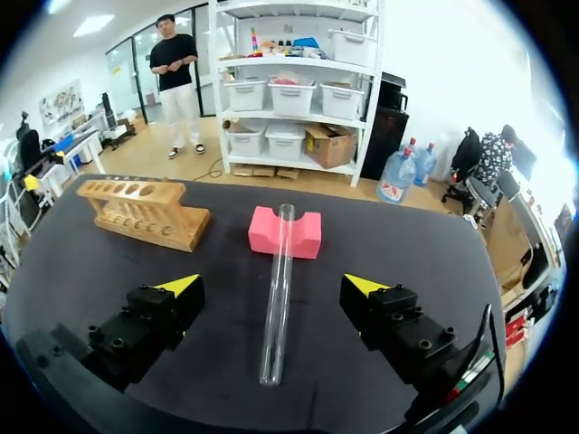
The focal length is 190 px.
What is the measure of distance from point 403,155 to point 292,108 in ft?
2.988

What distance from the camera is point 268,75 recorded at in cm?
142.2

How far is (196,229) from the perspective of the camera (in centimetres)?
23.5

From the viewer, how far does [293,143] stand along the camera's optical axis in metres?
1.410

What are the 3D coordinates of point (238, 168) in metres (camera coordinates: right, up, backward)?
(-0.359, 0.381, -1.683)

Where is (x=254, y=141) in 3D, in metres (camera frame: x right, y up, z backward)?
(-0.188, 0.558, -1.465)

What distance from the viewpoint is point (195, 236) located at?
231mm

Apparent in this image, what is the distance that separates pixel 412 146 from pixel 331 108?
0.901 meters

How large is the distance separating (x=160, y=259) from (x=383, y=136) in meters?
1.685

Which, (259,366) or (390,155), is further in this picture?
(390,155)

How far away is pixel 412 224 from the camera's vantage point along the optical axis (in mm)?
265

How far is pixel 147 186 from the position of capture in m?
0.189

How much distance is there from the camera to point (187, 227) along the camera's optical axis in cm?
23.4

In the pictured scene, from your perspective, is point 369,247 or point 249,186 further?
point 249,186

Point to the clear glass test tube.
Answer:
(278, 312)

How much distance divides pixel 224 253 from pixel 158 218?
0.375 ft

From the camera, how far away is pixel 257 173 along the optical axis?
1.642m

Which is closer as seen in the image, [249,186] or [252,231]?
[252,231]
